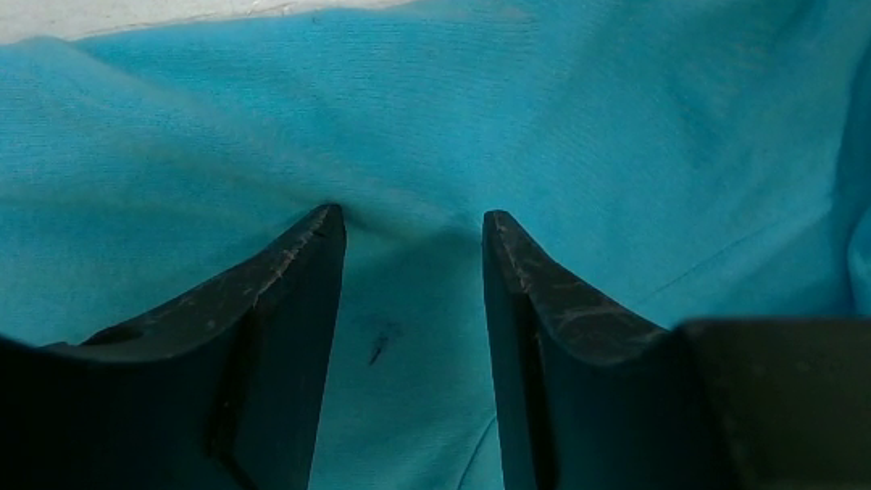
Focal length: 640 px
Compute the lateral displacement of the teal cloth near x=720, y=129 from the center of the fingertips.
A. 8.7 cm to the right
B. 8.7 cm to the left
A. 8.7 cm to the right

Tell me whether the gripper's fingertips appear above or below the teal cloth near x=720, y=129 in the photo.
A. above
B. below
B. below

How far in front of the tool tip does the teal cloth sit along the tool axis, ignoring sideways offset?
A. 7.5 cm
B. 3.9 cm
B. 3.9 cm

